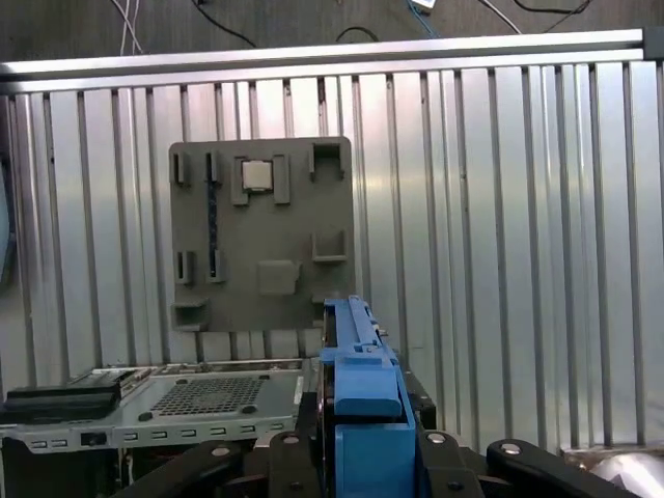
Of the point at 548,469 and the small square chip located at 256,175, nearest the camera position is the point at 548,469.
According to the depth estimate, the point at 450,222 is 48cm from the camera.
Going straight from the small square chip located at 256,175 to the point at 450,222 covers 23cm.
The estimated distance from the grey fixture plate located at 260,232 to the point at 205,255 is 7cm.
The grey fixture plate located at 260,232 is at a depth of 47cm.
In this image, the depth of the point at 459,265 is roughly 48cm.
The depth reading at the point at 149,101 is 48cm.
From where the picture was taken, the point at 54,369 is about 48cm away.
